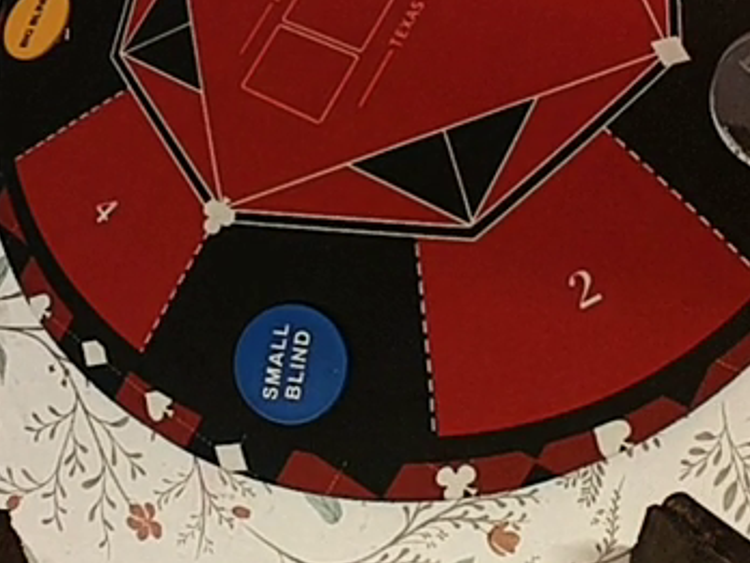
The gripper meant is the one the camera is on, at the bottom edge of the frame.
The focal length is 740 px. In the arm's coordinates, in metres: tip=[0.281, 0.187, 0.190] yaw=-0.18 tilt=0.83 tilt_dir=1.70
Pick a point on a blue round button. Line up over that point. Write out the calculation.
Blue round button: pixel (292, 352)
Going straight down, the gripper lands at: (485, 472)
Error right in the picture: about -0.073 m
Error up in the picture: about 0.050 m
Picture right, in the arm's axes = (cos(yaw), sin(yaw)) = (cos(-0.18), sin(-0.18)) = (0.984, -0.179)
Picture up, in the arm's axes = (-sin(yaw), cos(yaw)) = (0.179, 0.984)
Move = error right * picture right + error up * picture up = -0.073 * (0.984, -0.179) + 0.050 * (0.179, 0.984) = (-0.063, 0.062) m
Goal = tip + move = (0.281, 0.187) + (-0.063, 0.062) = (0.218, 0.249) m
Length of the move = sqrt((-0.063)^2 + 0.062^2) = 0.088 m
Already lined up (within 0.02 m)? 0.088 >= 0.02, so no
